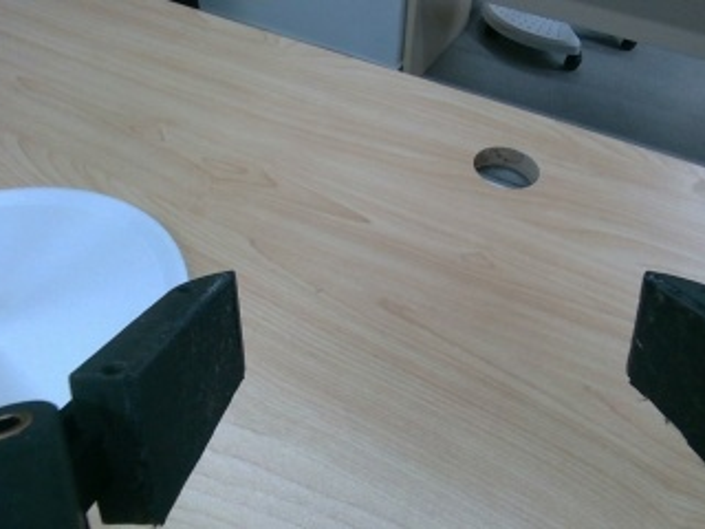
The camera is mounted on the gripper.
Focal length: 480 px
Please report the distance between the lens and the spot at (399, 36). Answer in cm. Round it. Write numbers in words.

one hundred thirty-nine centimetres

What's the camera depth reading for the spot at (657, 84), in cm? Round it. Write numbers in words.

one hundred fifty-eight centimetres

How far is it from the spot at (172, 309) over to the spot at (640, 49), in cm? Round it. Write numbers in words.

two hundred eighteen centimetres

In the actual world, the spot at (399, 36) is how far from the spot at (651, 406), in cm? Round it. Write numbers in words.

one hundred thirty-eight centimetres

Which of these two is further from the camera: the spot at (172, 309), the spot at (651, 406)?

the spot at (651, 406)

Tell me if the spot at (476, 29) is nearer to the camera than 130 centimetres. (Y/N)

N

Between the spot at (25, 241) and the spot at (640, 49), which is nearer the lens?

the spot at (25, 241)

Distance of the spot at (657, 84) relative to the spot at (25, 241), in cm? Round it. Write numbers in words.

one hundred ninety-one centimetres

